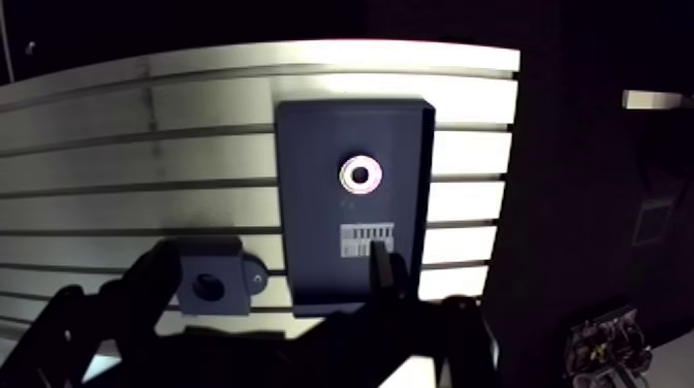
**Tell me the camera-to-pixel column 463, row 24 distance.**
1.146 metres

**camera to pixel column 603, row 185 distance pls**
1.445 metres

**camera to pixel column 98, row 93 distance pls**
0.303 metres

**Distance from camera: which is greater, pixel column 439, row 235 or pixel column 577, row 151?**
Pixel column 577, row 151

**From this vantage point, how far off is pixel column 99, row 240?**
0.369 metres

